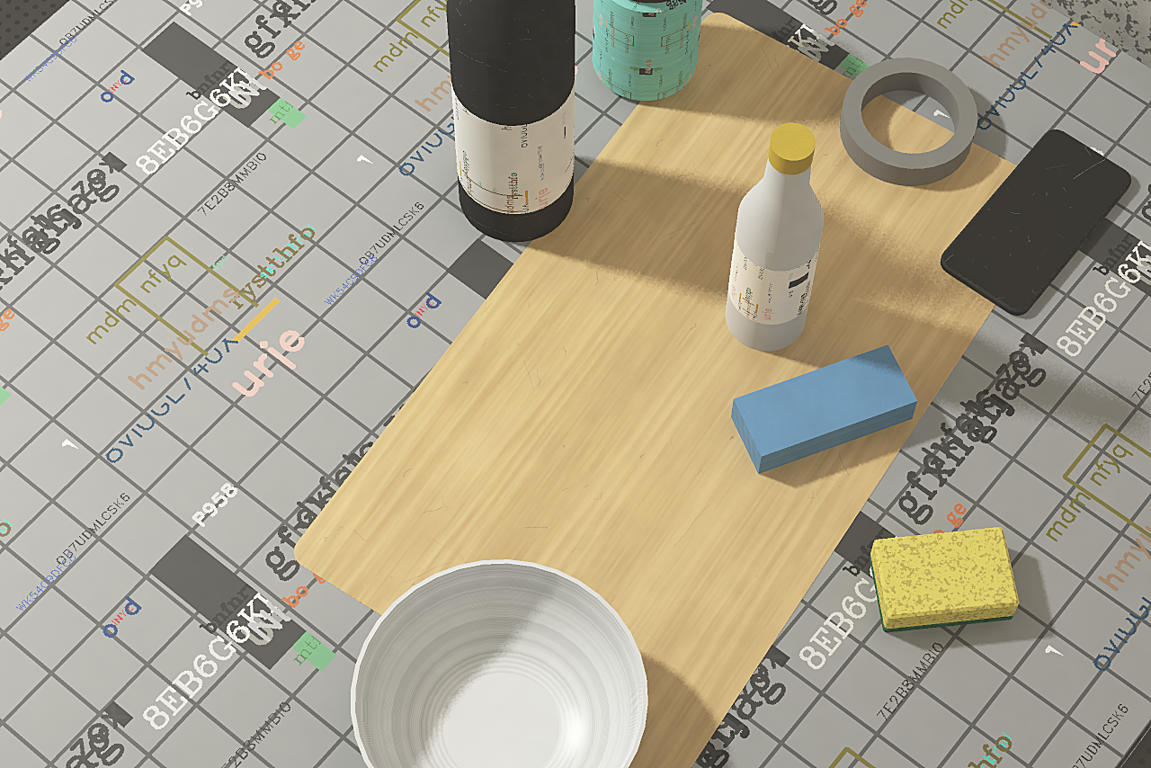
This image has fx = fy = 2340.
10 ft: is the phone @ (x=1035, y=222) farther than that from the camera?
Nope
3 ft: is the block @ (x=823, y=408) farther than that from the camera?
Yep
10 ft: is the sponge @ (x=943, y=579) farther than that from the camera?
Nope
7.4 ft: is pixel (x=610, y=736) farther than that from the camera?
Nope
